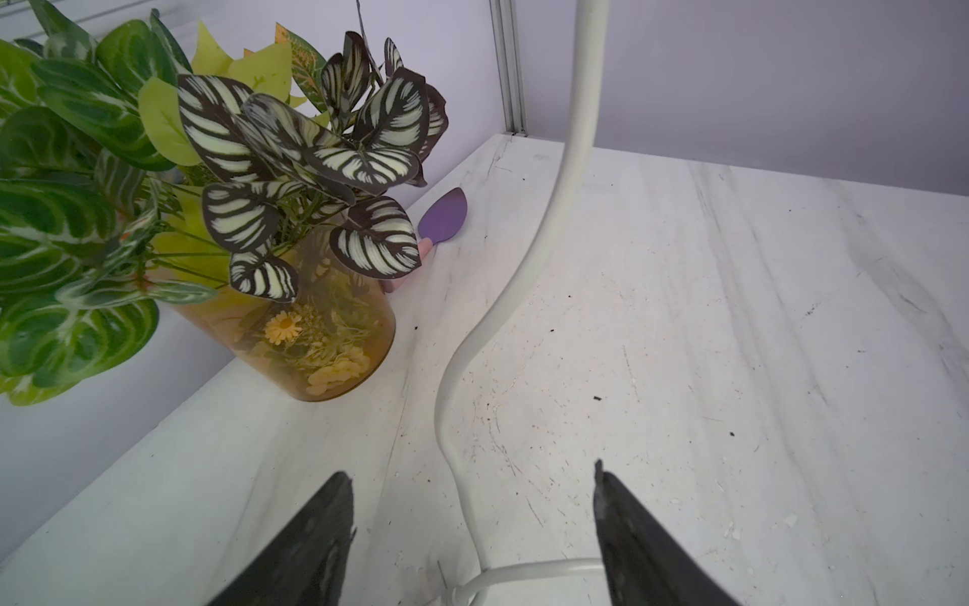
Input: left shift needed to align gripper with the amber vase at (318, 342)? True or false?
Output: true
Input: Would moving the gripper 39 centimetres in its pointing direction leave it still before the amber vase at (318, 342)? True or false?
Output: false
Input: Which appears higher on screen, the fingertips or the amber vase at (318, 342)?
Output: the amber vase at (318, 342)
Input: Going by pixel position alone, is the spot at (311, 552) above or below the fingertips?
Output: below
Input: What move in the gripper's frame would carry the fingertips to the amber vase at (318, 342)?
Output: 14.2 centimetres left, 8.2 centimetres down, 19.3 centimetres forward
